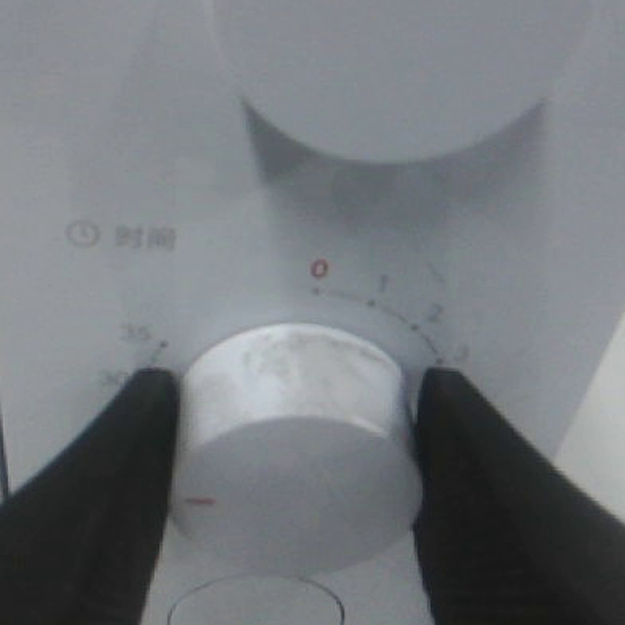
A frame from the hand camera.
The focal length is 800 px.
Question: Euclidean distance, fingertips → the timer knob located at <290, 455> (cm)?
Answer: 1.6 centimeters.

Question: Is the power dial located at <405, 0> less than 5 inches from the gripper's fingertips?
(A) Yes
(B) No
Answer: A

